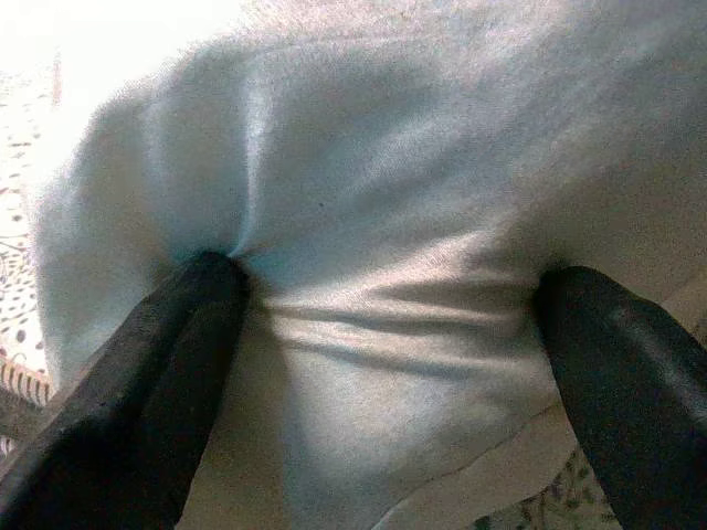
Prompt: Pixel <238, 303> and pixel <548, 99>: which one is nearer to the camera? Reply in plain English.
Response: Of pixel <238, 303> and pixel <548, 99>, nearest the camera position is pixel <548, 99>.

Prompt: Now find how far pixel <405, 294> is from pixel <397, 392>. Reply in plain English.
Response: In the real scene, pixel <397, 392> and pixel <405, 294> are separated by 2.0 cm, point to point.

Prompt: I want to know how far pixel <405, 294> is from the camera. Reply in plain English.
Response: Pixel <405, 294> is at a depth of 8.5 cm.

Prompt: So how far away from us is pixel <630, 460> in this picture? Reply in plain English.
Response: In this image, the depth of pixel <630, 460> is roughly 6.9 cm.

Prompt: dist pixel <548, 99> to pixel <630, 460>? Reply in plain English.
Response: From pixel <548, 99> to pixel <630, 460> it is 5.7 cm.

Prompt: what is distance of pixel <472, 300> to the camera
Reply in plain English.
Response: The depth at pixel <472, 300> is 8.6 cm.

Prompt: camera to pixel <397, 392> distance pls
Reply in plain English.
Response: Measured from the camera, pixel <397, 392> is 8.8 cm away.

